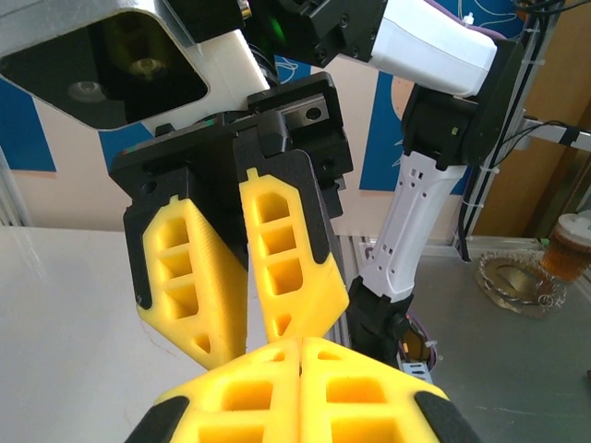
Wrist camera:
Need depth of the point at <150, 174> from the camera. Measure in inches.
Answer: Maybe 5.6 inches.
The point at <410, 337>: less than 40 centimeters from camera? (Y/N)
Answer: N
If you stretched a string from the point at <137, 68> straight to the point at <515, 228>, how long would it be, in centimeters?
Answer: Just about 123.1 centimeters.
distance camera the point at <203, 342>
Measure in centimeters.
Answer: Maybe 11.8 centimeters.
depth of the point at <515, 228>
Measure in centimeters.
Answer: Roughly 110.0 centimeters from the viewpoint.
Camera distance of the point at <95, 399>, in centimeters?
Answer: Close to 50.1 centimeters.
